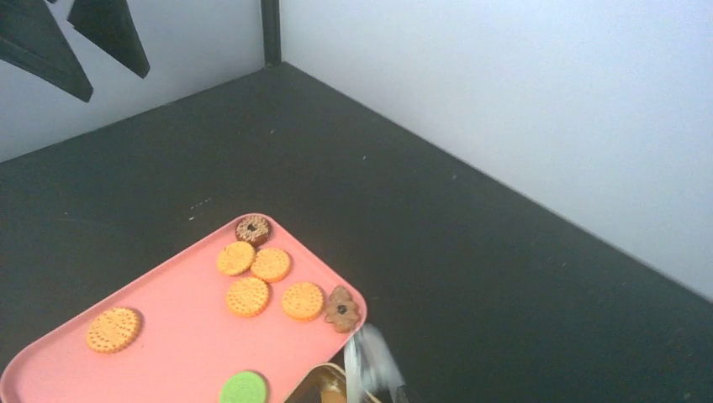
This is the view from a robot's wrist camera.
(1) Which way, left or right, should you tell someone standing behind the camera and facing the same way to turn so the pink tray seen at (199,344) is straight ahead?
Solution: Left
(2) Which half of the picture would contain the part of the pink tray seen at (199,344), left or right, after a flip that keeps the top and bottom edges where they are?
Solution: Right
